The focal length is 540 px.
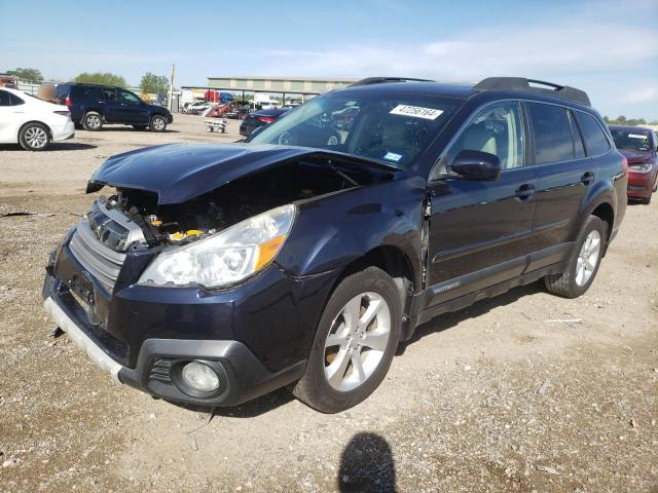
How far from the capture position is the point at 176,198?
2.45m

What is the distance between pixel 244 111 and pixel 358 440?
4304cm

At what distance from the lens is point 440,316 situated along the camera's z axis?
4375 millimetres

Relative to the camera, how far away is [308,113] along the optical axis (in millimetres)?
4215

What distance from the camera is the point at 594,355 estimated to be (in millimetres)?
3930

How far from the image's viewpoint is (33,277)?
4.44 metres

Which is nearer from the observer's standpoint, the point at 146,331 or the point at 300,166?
the point at 146,331

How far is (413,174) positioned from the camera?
123 inches

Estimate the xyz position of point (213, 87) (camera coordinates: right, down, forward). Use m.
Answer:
(-16.88, -23.19, 79.31)

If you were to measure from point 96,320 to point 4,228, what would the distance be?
4.07 m

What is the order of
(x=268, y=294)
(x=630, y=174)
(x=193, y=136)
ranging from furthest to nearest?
(x=193, y=136) > (x=630, y=174) > (x=268, y=294)

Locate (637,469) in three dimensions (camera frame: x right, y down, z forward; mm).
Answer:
(1504, 1088, 2645)

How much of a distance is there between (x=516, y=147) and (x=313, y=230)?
6.91ft

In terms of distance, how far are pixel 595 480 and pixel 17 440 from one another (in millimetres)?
2705

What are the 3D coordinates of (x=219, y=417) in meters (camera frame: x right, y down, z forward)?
(-0.57, 0.90, 2.84)

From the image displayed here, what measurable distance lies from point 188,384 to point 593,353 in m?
3.01

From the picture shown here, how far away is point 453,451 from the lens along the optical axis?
268 centimetres

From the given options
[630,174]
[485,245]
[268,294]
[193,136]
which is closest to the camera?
[268,294]

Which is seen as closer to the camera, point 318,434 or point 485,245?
point 318,434

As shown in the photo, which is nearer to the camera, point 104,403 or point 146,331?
point 146,331

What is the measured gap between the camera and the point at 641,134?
1220 centimetres

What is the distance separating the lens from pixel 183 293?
89.7 inches

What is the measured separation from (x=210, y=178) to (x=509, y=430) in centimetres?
203
